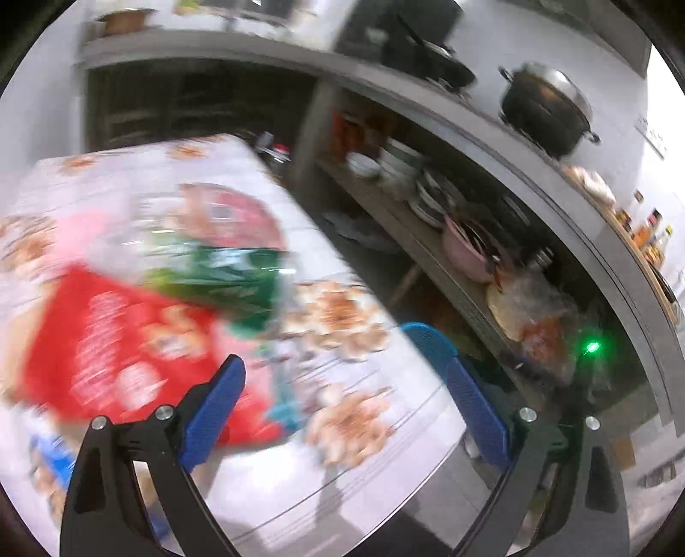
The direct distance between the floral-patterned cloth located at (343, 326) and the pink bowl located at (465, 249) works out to 515mm.
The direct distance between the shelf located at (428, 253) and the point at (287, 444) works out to 653mm.
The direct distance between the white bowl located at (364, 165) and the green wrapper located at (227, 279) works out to 809mm.
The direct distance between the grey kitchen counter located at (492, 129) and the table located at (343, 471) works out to 625mm.
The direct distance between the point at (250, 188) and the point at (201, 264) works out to 267mm.
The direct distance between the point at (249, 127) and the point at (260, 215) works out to 1178mm.
